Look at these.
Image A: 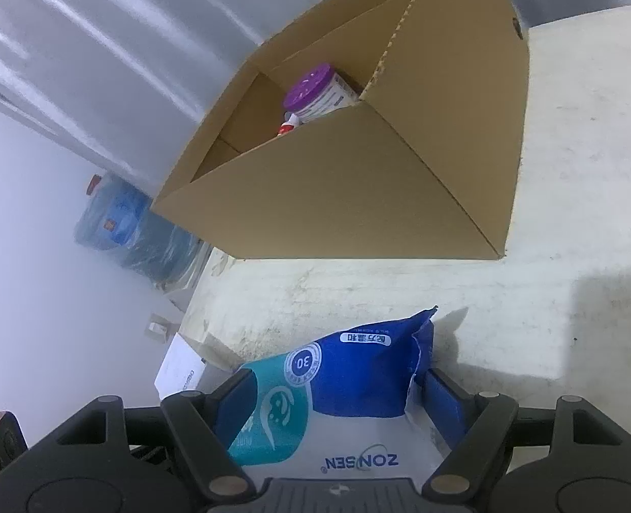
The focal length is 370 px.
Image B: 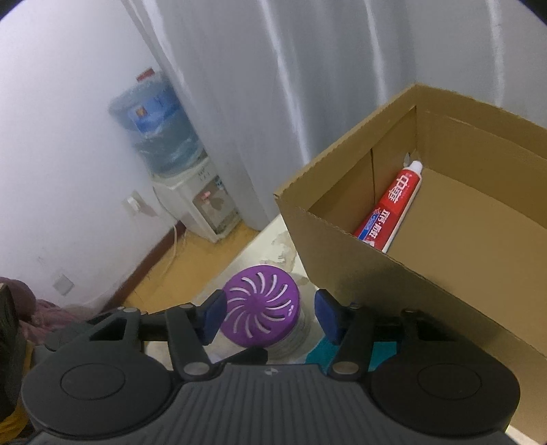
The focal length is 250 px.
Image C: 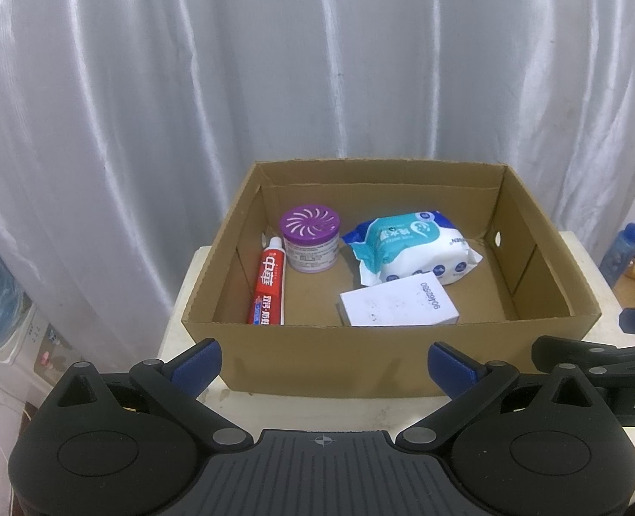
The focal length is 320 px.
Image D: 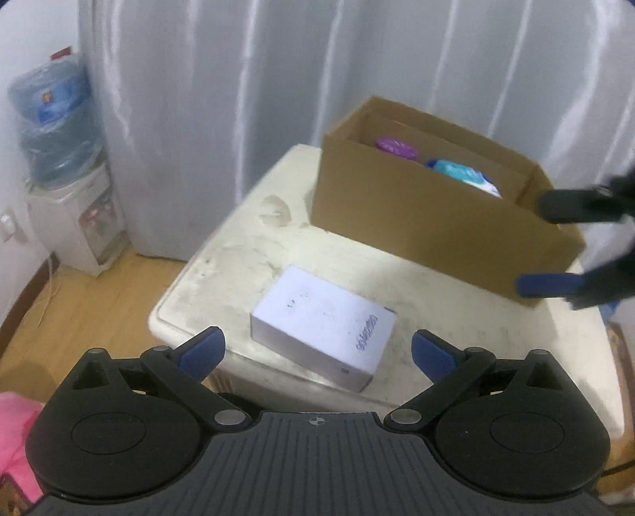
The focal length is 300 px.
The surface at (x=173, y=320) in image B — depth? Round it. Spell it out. Eight centimetres.
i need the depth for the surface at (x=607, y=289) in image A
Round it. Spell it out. Twelve centimetres.
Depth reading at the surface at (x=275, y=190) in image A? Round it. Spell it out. Twenty-one centimetres.
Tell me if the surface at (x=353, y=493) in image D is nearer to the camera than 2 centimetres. No.
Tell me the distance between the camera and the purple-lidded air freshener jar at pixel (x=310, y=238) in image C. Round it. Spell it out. Thirty-two centimetres.
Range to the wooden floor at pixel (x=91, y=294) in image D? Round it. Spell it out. Eighty-one centimetres.
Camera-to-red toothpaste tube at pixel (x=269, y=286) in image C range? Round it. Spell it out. Thirty-one centimetres.
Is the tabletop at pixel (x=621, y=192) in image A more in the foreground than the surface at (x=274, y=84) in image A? Yes.
